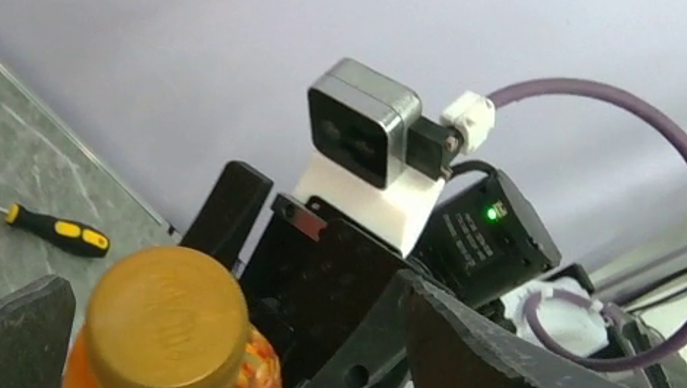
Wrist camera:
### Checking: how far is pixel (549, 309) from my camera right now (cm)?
49.0 centimeters

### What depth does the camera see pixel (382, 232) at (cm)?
26.3 centimeters

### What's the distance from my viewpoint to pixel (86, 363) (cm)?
15.6 centimeters

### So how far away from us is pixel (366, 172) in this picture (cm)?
25.9 centimeters

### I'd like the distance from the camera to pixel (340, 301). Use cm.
25.5 centimeters

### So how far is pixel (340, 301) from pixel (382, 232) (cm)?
3.3 centimeters

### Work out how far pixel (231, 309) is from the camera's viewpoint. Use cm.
15.2 centimeters

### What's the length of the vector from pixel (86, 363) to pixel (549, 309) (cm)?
40.1 centimeters

